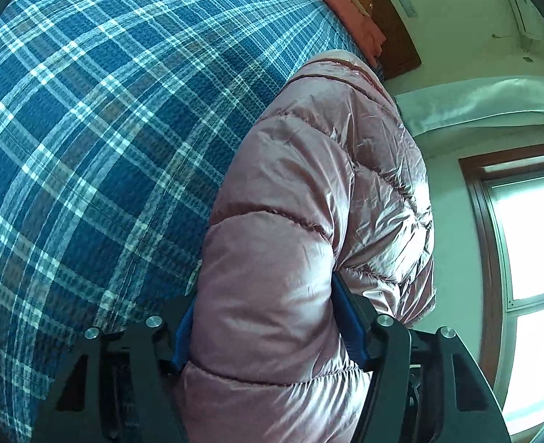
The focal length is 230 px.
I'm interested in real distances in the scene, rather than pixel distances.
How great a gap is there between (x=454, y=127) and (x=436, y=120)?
104mm

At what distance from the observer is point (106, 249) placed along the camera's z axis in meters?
0.095

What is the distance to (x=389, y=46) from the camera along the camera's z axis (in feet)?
3.636

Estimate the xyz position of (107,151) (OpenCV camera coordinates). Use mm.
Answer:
(-92, -39, 98)

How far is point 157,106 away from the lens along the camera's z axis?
123 millimetres

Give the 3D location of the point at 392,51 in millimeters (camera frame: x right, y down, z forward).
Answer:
(888, -1250, 1133)

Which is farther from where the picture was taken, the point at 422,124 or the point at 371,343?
the point at 422,124

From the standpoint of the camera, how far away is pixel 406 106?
665mm

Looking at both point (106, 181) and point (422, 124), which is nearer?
point (106, 181)

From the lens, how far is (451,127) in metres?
0.621

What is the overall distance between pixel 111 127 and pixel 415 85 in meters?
1.889

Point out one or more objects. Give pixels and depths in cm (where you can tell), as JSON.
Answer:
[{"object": "dark wooden headboard", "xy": [396, 30]}, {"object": "orange-red pillow", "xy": [344, 8]}, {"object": "white curtain", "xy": [472, 104]}, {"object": "window", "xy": [528, 259]}, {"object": "shiny pink puffer jacket", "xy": [307, 203]}, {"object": "blue plaid spread", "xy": [86, 148], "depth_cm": 8.7}]

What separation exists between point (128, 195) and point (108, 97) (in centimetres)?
6.5

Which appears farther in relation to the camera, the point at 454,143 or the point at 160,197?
the point at 454,143

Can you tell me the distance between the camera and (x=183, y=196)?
0.137 meters

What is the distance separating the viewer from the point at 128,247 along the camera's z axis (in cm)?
10.6

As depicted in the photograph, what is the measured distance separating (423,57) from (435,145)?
3.907ft

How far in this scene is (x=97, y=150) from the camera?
0.305 feet
